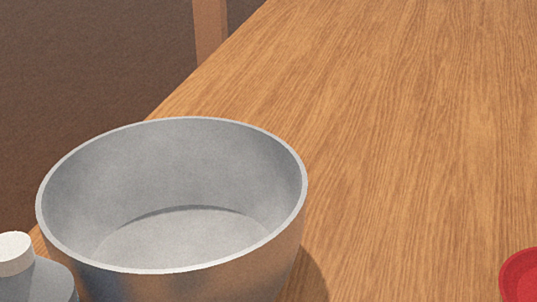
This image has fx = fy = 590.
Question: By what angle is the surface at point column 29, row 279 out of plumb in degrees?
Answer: 38°

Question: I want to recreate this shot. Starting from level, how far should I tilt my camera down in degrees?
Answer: 32°

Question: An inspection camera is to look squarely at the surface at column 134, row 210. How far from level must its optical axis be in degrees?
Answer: 22°

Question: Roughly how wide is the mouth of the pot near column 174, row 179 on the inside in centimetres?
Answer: 22.3 cm

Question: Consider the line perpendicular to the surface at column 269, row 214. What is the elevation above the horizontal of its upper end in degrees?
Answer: 19°

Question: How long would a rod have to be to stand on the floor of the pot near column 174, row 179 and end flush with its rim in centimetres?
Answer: 9.8 cm

